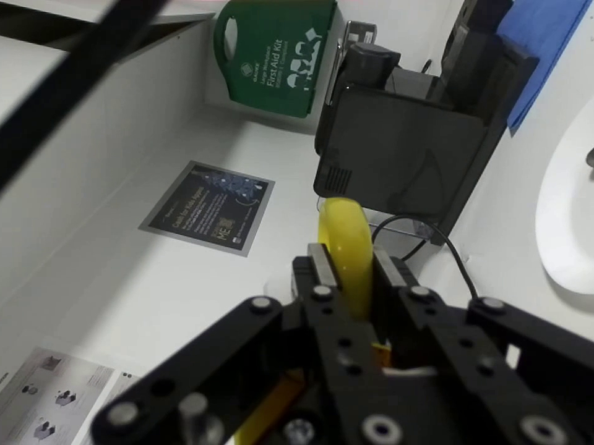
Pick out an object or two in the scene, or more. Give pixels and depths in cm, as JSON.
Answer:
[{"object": "yellow handle", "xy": [346, 238], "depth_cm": 15.9}]

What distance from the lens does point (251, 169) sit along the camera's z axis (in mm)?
1115

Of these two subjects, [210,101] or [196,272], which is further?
[210,101]

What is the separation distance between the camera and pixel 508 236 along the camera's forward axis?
530 mm

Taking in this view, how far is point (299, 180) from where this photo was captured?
1119 millimetres

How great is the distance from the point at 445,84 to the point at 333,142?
21.0 cm

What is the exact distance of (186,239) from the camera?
83.3 cm

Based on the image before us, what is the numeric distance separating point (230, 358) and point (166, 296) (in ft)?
2.131

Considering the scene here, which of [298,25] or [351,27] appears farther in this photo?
[351,27]

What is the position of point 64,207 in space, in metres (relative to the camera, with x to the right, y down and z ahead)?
(-0.405, -0.025, 0.709)

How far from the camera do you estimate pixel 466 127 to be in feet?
2.064

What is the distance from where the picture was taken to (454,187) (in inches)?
26.77

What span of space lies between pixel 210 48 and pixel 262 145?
0.349m

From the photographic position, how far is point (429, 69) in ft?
3.941

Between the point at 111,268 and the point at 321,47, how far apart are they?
2.672ft

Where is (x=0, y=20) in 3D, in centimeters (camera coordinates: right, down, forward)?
(-61.3, -42.1, 83.2)

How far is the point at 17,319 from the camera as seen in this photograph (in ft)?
1.971

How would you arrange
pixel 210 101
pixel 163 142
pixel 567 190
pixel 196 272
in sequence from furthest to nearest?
pixel 210 101 → pixel 163 142 → pixel 196 272 → pixel 567 190
